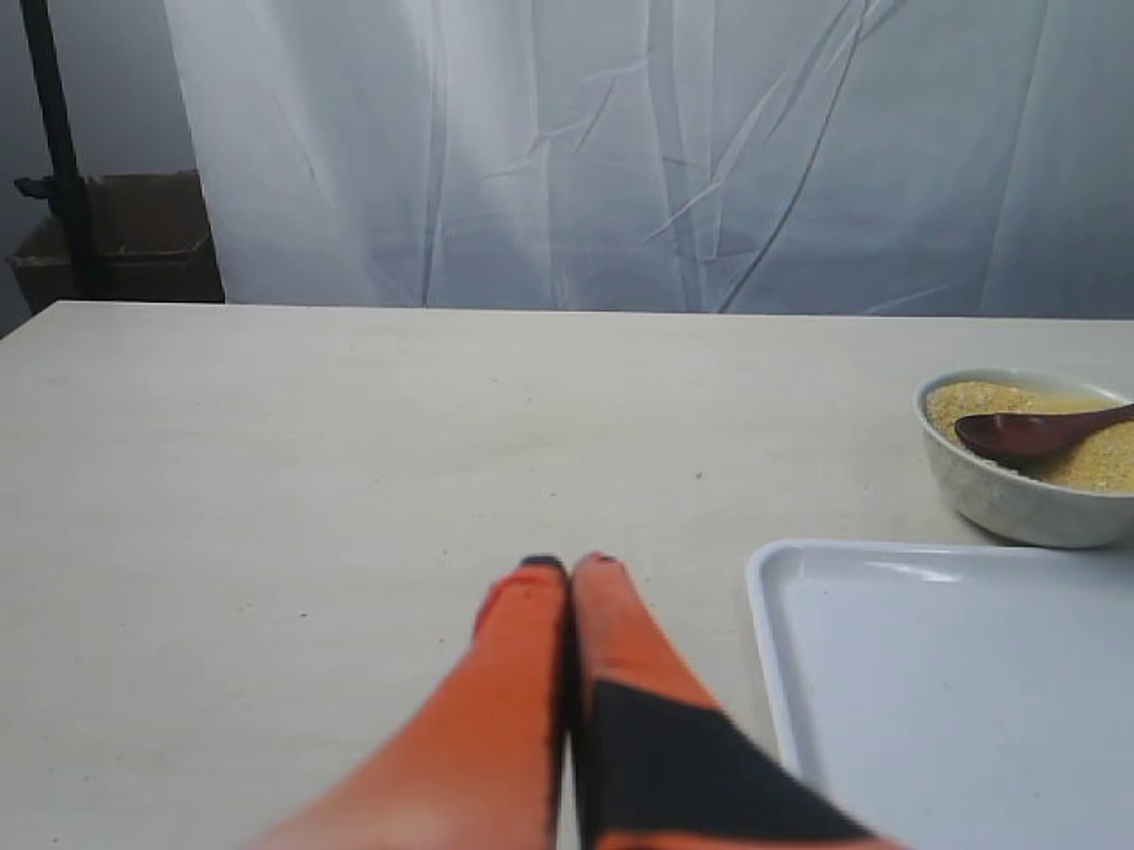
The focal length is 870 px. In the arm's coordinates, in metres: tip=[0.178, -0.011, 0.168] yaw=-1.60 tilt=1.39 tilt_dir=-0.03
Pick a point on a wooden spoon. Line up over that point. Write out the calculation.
Wooden spoon: at (1037, 432)
Spot straight below the gripper: below the picture
Offset right in the picture ~ 0.258 m
Offset up in the picture ~ 0.312 m
Picture right, in the arm's axes = (cos(yaw), sin(yaw)) = (cos(-1.60), sin(-1.60)) = (-0.029, -1.000)
Picture up, in the arm's axes = (-sin(yaw), cos(yaw)) = (1.000, -0.029)
Move = offset right * picture right + offset up * picture up = 0.258 * (-0.029, -1.000) + 0.312 * (1.000, -0.029) = (0.305, -0.267) m
Goal = tip + move = (0.178, -0.011) + (0.305, -0.267) = (0.483, -0.278) m
Distance to move = sqrt(0.305**2 + (-0.267)**2) = 0.405 m
Lined up already (within 0.02 m)? 0.405 >= 0.02, so no
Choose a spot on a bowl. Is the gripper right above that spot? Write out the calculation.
Bowl: at (1019, 503)
Spot straight below the gripper: below the picture
Offset right in the picture ~ 0.223 m
Offset up in the picture ~ 0.252 m
Picture right, in the arm's axes = (cos(yaw), sin(yaw)) = (cos(-1.60), sin(-1.60)) = (-0.029, -1.000)
Picture up, in the arm's axes = (-sin(yaw), cos(yaw)) = (1.000, -0.029)
Move = offset right * picture right + offset up * picture up = 0.223 * (-0.029, -1.000) + 0.252 * (1.000, -0.029) = (0.246, -0.230) m
Goal = tip + move = (0.178, -0.011) + (0.246, -0.230) = (0.424, -0.241) m
Distance to move = sqrt(0.246**2 + (-0.230)**2) = 0.337 m
Lined up (within 0.02 m)? 0.337 >= 0.02, so no
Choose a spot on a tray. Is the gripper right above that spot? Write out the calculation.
Tray: at (957, 693)
Spot straight below the gripper: below the picture
Offset right in the picture ~ 0.166 m
Offset up in the picture ~ 0.163 m
Picture right, in the arm's axes = (cos(yaw), sin(yaw)) = (cos(-1.60), sin(-1.60)) = (-0.029, -1.000)
Picture up, in the arm's axes = (-sin(yaw), cos(yaw)) = (1.000, -0.029)
Move = offset right * picture right + offset up * picture up = 0.166 * (-0.029, -1.000) + 0.163 * (1.000, -0.029) = (0.158, -0.171) m
Goal = tip + move = (0.178, -0.011) + (0.158, -0.171) = (0.336, -0.182) m
Distance to move = sqrt(0.158**2 + (-0.171)**2) = 0.233 m
Lined up (within 0.02 m)? 0.233 >= 0.02, so no
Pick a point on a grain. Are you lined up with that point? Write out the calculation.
Grain: at (964, 402)
Spot straight below the gripper: below the picture
Offset right in the picture ~ 0.230 m
Offset up in the picture ~ 0.341 m
Picture right, in the arm's axes = (cos(yaw), sin(yaw)) = (cos(-1.60), sin(-1.60)) = (-0.029, -1.000)
Picture up, in the arm's axes = (-sin(yaw), cos(yaw)) = (1.000, -0.029)
Move = offset right * picture right + offset up * picture up = 0.230 * (-0.029, -1.000) + 0.341 * (1.000, -0.029) = (0.334, -0.240) m
Goal = tip + move = (0.178, -0.011) + (0.334, -0.240) = (0.512, -0.251) m
Distance to move = sqrt(0.334**2 + (-0.240)**2) = 0.411 m
Lined up (within 0.02 m)? 0.411 >= 0.02, so no
